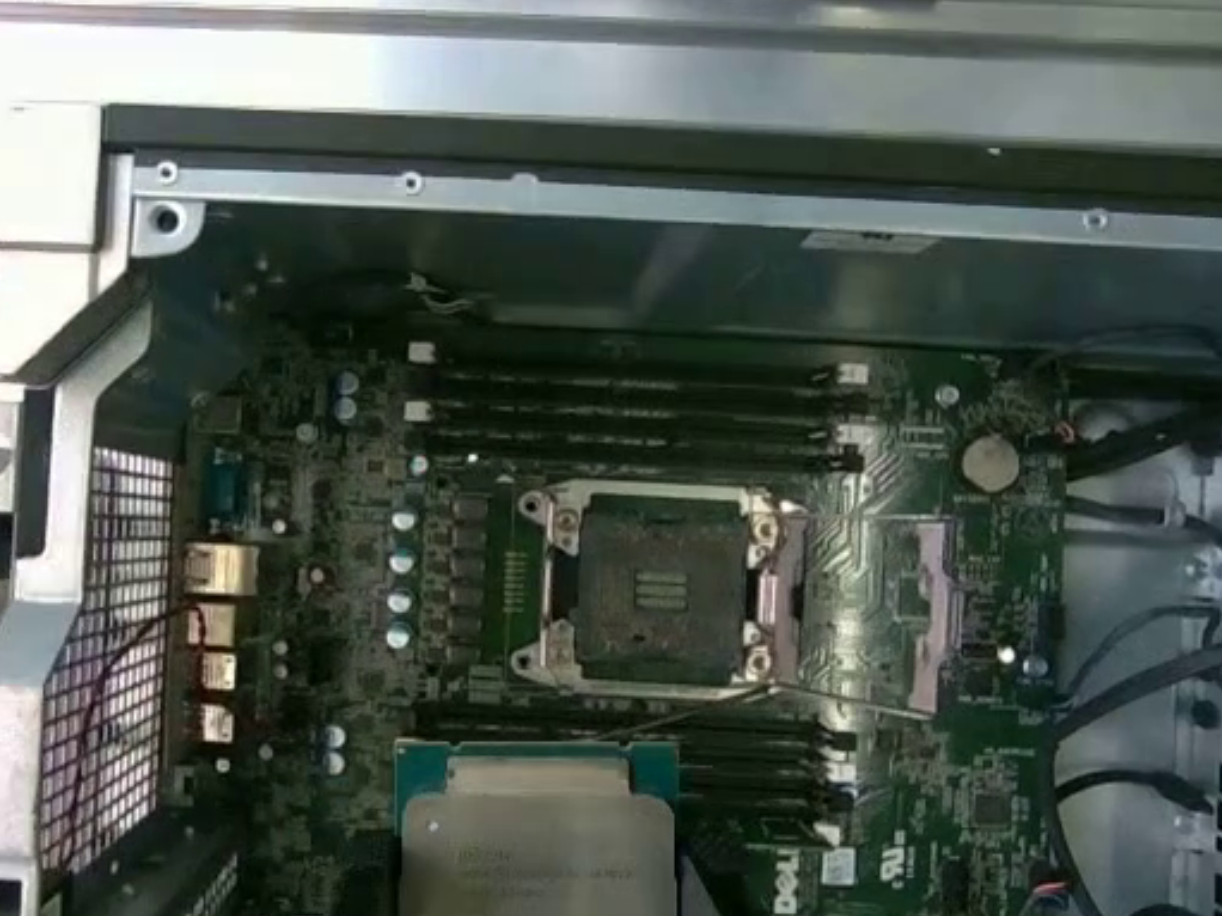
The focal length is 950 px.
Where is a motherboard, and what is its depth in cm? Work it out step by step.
Location: (773, 558)
Edges: (196, 615), (1050, 667)
Apparent size = √((1050 - 196)² + (667 - 615)²) = 856 px
Physical size ≈ 29.8 cm
Depth = focal length · physical size / apparent size = 950 · 29.8 / 856 = 33.1 cm
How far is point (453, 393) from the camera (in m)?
0.34
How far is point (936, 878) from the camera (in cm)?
33.5
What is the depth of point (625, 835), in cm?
14.8
